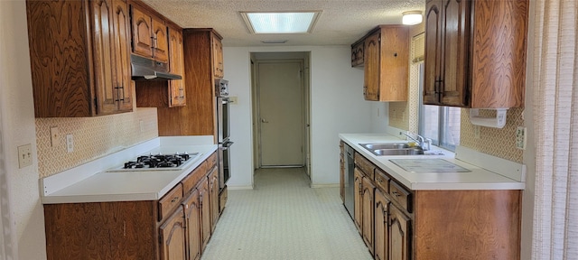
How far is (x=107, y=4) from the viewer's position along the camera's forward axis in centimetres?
226

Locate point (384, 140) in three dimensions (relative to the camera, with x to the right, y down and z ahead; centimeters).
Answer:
(102, 11, 410)

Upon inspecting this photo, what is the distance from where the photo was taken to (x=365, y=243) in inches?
136

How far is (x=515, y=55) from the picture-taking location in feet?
6.70

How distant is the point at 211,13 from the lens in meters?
3.29

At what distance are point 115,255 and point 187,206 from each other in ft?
2.23

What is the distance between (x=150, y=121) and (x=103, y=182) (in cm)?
162

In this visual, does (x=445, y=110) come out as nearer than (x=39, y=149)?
No

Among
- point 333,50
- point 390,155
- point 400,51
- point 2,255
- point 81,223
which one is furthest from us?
point 333,50

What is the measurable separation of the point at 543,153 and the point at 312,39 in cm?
335

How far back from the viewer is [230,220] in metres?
4.22

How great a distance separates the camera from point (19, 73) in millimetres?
1872

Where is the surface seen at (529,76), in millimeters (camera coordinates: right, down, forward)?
(1264, -282, 2006)

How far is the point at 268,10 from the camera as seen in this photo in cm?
314

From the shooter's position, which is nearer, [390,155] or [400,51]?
[390,155]

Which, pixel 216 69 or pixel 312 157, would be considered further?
pixel 312 157

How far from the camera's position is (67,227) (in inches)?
80.4

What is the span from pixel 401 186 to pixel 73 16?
6.76 feet

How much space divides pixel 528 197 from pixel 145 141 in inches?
124

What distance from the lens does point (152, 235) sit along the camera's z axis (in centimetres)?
209

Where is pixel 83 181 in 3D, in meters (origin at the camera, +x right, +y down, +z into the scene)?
(-1.28, 0.32, 2.39)

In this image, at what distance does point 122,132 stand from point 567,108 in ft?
9.80

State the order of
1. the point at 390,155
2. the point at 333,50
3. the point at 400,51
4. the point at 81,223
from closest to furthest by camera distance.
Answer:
the point at 81,223 < the point at 390,155 < the point at 400,51 < the point at 333,50
